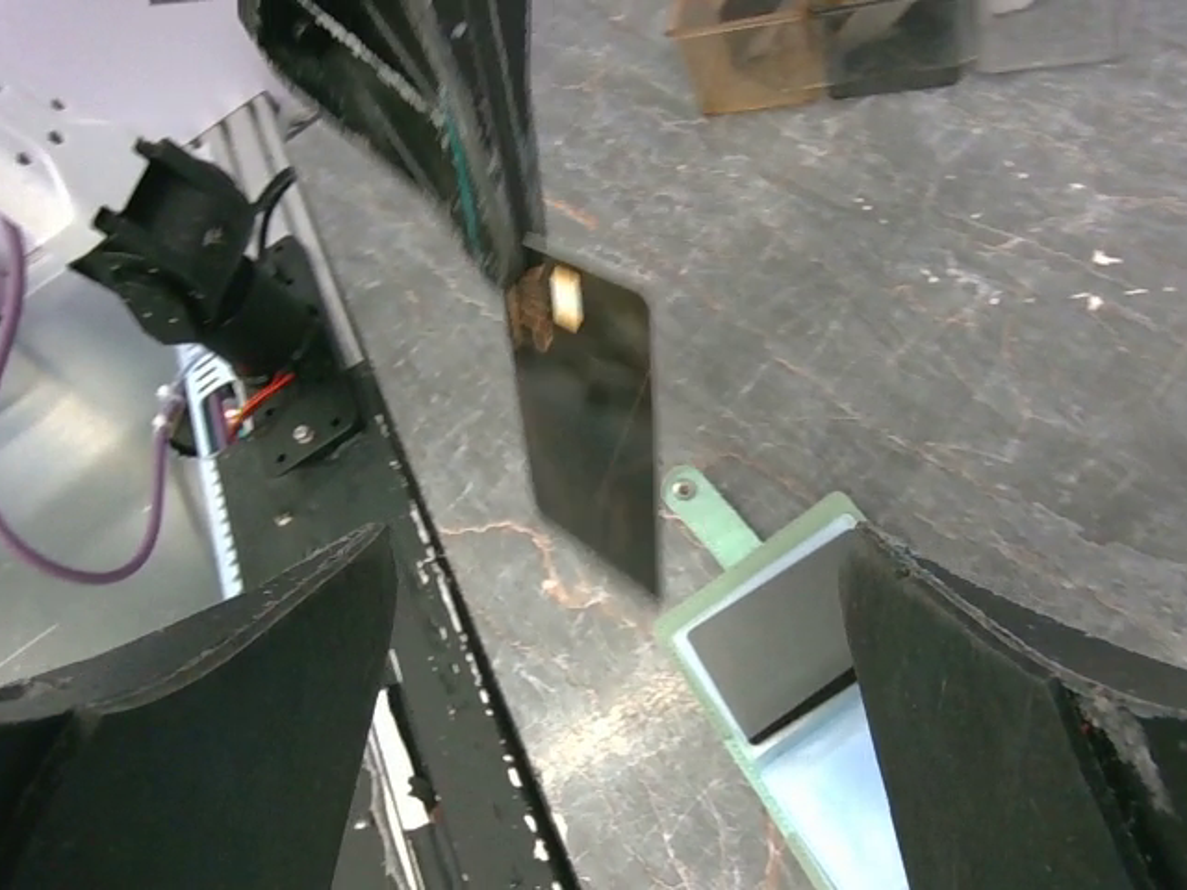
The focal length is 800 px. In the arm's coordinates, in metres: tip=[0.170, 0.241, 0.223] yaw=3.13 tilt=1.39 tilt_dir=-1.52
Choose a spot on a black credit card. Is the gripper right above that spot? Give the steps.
Black credit card: pixel (577, 316)
Where the gripper would land: (789, 718)
Offset right in the picture: about -0.007 m
Offset up in the picture: about 0.049 m
Picture right, in the arm's axes = (cos(yaw), sin(yaw)) = (cos(3.13), sin(3.13)) = (-1.000, 0.012)
Picture up, in the arm's axes = (-sin(yaw), cos(yaw)) = (-0.012, -1.000)
Move = offset right * picture right + offset up * picture up = -0.007 * (-1.000, 0.012) + 0.049 * (-0.012, -1.000) = (0.006, -0.049) m
Goal = tip + move = (0.170, 0.241) + (0.006, -0.049) = (0.176, 0.192) m
Length of the move = sqrt(0.006^2 + (-0.049)^2) = 0.049 m
Lined up (within 0.02 m)? 0.049 >= 0.02, so no
